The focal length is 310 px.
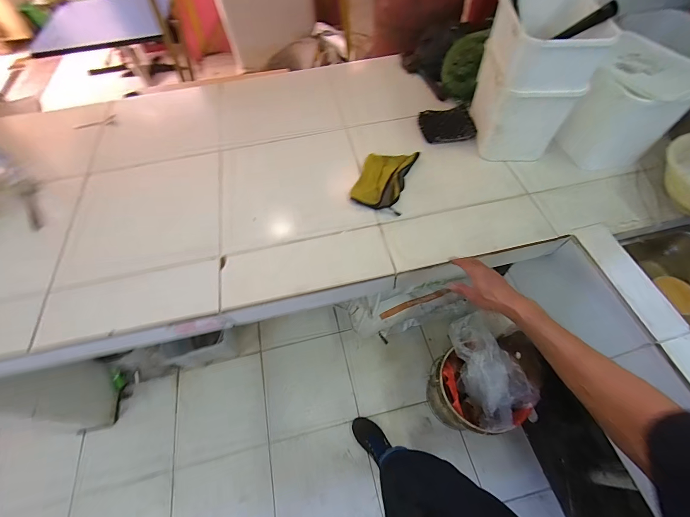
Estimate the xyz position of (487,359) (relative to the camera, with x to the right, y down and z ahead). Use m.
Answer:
(0.438, 0.312, 0.942)

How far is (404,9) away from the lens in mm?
1164

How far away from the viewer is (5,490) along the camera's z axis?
4.120ft

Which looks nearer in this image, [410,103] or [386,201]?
[386,201]

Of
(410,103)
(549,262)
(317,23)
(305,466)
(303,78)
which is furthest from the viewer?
(317,23)

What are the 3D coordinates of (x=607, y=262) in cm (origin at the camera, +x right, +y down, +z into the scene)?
(58.4, 0.8, 68.1)

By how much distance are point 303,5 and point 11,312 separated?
2437 mm

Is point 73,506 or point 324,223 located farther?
point 73,506

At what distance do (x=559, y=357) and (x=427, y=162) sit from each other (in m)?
0.613

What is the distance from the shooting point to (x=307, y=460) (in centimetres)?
126.9

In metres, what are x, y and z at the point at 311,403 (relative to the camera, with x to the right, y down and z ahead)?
(-0.152, 0.654, 1.378)

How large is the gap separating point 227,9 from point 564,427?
316.8 cm

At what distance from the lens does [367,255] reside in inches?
32.27

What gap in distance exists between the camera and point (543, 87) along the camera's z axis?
667 mm

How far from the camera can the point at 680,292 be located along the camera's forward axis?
0.817 meters

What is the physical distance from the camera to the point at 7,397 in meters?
1.351

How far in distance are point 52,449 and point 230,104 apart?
64.94 inches

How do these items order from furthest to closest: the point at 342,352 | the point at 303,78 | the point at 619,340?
the point at 342,352, the point at 303,78, the point at 619,340

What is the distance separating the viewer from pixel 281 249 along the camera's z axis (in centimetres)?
78.2

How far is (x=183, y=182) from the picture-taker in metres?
0.884

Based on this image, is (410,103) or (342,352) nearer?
(410,103)

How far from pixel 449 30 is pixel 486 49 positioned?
10.30 inches

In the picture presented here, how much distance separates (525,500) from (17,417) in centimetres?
215.2
